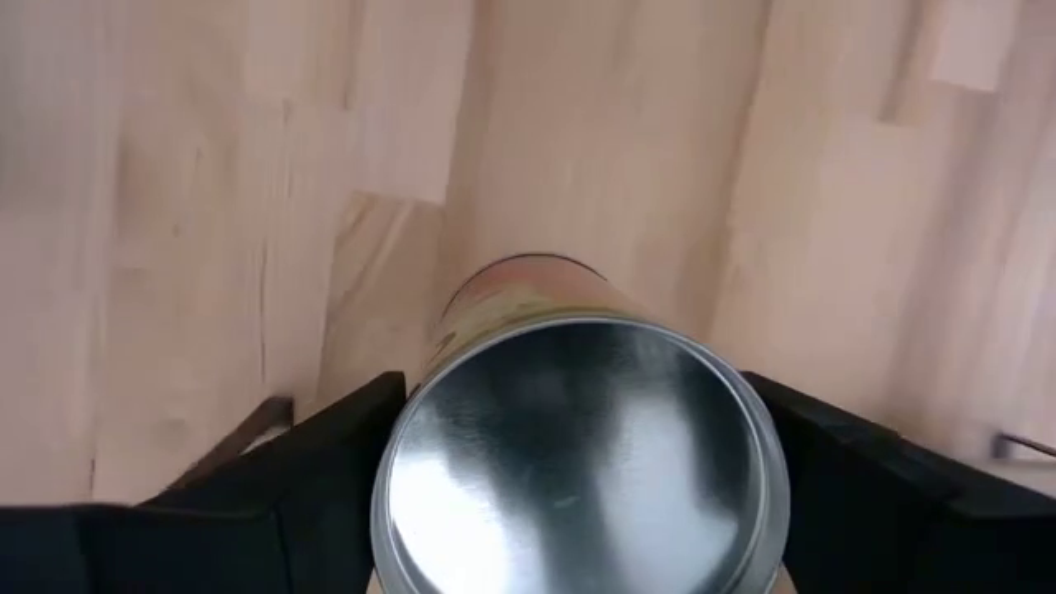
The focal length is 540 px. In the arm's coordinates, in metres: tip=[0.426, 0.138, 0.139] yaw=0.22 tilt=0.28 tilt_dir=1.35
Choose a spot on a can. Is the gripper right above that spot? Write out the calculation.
Can: pixel (584, 477)
Going straight down, the gripper lands at: (576, 390)
Offset right in the image ≈ 0.000 m
Offset up in the image ≈ -0.013 m
Image right, in the arm's axes = (cos(yaw), sin(yaw)) = (cos(0.22), sin(0.22)) = (0.976, 0.218)
Image up, in the arm's axes = (-sin(yaw), cos(yaw)) = (-0.218, 0.976)
Move = offset right × image right + offset up × image up = 0.000 × (0.976, 0.218) + (-0.013) × (-0.218, 0.976) = (0.003, -0.013) m
Target = tip + move = (0.426, 0.138) + (0.003, -0.013) = (0.429, 0.125) m
Length of the move = √(0.003² + (-0.013)²) = 0.013 m
Lined up (within 0.02 m)? 0.013 < 0.02, so yes
